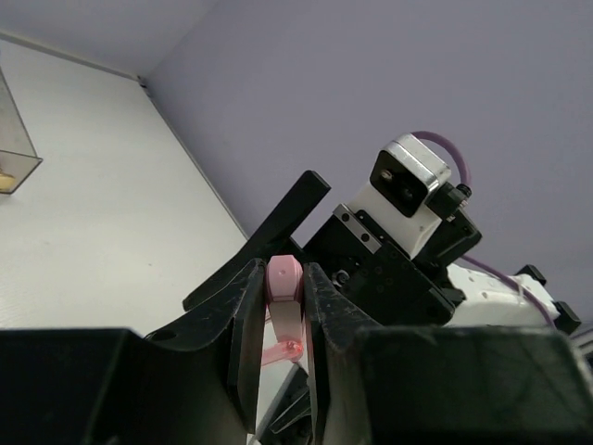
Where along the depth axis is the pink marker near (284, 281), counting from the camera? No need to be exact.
approximately 13 cm

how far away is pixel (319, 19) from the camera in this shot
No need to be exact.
approximately 76 cm

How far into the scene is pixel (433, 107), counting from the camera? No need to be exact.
approximately 72 cm

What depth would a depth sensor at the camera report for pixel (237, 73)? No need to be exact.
approximately 83 cm

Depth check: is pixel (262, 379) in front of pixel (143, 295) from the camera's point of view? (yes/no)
yes

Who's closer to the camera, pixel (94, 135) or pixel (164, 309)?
pixel (164, 309)

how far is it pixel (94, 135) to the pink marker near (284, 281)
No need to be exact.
approximately 60 cm

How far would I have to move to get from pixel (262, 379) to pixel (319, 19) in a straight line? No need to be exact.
approximately 83 cm

